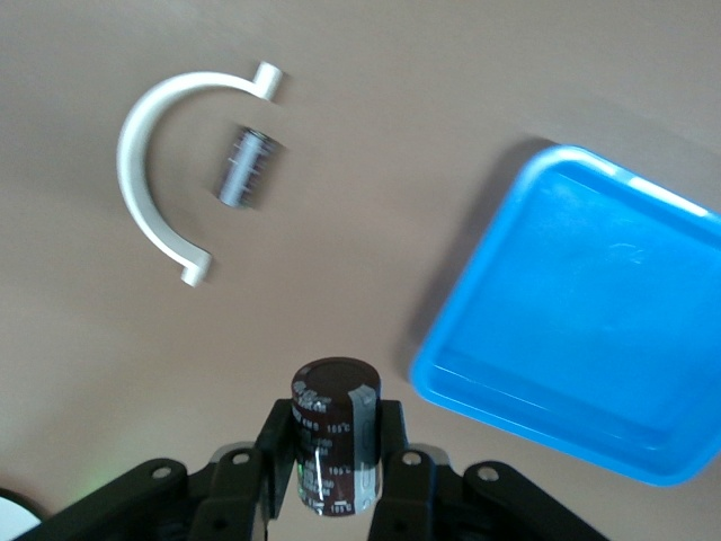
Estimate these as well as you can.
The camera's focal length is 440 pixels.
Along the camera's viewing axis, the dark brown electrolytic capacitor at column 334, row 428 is 13.6 cm out.
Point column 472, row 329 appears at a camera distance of 42.5 cm.
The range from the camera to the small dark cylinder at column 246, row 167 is 34.6 cm.
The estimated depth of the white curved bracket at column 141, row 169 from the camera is 37.3 cm.
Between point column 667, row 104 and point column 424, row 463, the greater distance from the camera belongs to point column 667, row 104.
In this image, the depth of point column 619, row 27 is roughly 33.1 cm.
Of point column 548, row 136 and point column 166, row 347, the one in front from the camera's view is point column 548, row 136.
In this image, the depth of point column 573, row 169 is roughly 35.1 cm.
